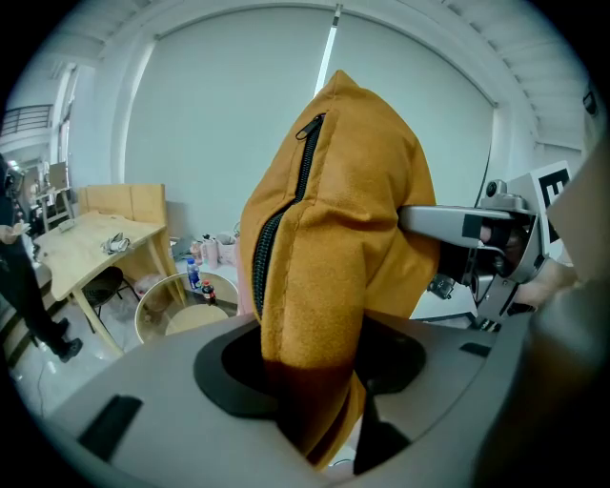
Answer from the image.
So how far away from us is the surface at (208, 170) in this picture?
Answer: It's about 84.1 centimetres away.
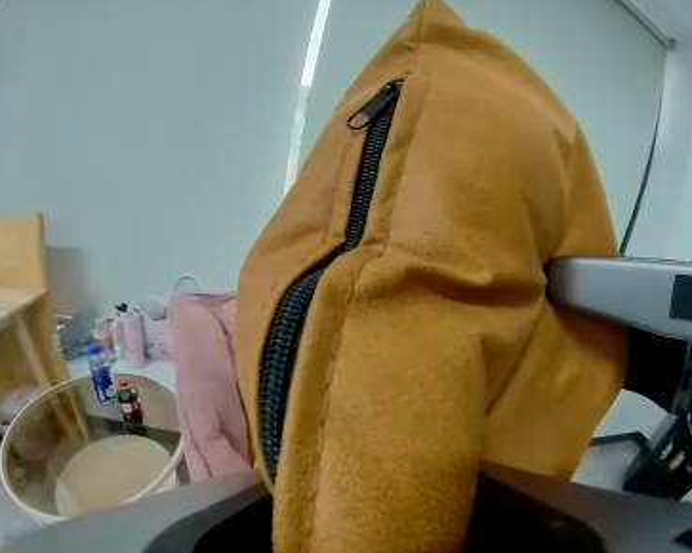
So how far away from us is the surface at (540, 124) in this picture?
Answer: It's about 11.9 centimetres away.
